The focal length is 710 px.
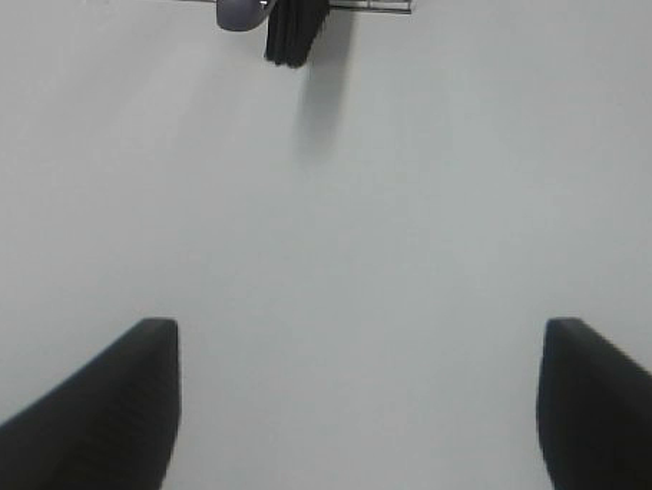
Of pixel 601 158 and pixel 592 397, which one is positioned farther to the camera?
pixel 601 158

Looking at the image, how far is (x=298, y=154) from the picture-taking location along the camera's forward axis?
512 mm

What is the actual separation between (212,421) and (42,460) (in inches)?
12.50

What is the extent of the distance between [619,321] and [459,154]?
0.531 feet

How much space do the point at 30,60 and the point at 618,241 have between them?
0.47 m

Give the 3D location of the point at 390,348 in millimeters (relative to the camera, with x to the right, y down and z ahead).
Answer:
(37, 58, 410)

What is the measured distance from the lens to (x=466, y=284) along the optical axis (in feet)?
1.43

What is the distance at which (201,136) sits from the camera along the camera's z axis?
0.53 meters

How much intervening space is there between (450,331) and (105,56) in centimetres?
36.6

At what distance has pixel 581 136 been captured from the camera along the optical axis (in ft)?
1.70

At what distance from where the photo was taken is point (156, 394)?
0.11 metres

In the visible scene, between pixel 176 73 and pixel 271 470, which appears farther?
pixel 176 73

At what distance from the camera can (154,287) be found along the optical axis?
1.445 ft

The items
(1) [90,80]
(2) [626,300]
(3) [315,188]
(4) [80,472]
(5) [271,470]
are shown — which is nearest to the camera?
(4) [80,472]

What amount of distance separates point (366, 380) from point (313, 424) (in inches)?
1.47

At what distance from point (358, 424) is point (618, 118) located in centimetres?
31.5

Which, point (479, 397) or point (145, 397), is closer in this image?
point (145, 397)

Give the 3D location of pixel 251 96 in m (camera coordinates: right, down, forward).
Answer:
(-0.058, -0.115, 0.553)

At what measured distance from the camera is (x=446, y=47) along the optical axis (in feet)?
1.94

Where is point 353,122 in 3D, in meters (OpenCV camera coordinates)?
(0.020, -0.092, 0.532)

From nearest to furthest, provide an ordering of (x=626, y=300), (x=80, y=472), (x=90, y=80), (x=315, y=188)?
(x=80, y=472)
(x=626, y=300)
(x=315, y=188)
(x=90, y=80)

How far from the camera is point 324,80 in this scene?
0.56 m

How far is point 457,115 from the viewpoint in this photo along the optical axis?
0.54 metres
